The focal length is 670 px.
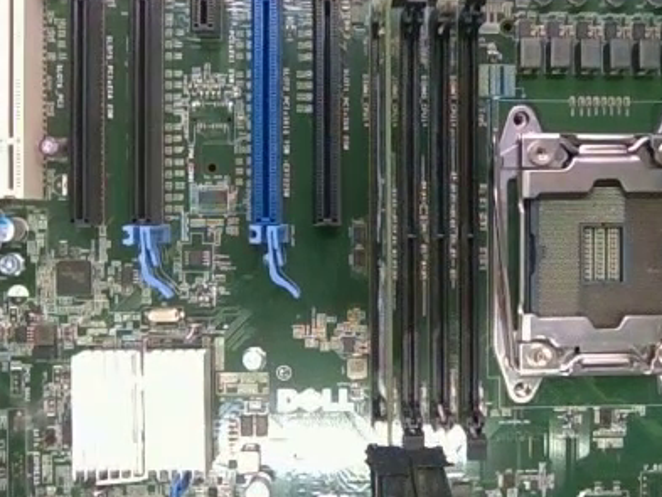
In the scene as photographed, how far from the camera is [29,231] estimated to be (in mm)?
239

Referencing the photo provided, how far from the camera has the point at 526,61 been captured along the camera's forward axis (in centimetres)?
22.4

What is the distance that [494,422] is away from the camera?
236 millimetres

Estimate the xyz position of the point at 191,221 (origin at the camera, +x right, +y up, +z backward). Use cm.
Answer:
(-4.9, 1.0, -23.7)

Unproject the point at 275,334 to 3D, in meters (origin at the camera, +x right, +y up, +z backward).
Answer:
(-0.019, -0.030, -0.237)

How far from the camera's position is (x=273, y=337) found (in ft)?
0.778

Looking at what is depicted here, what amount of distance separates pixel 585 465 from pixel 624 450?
0.050 feet

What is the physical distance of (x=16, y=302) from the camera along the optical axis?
24.0 cm

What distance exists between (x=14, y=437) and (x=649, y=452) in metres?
0.226

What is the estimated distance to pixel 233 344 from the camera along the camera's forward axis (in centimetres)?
23.8

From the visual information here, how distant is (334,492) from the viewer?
0.783 feet

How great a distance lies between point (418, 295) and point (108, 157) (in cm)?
11.9

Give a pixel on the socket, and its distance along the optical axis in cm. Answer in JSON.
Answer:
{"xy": [607, 248], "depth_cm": 23.0}

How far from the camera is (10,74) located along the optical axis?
0.224 metres
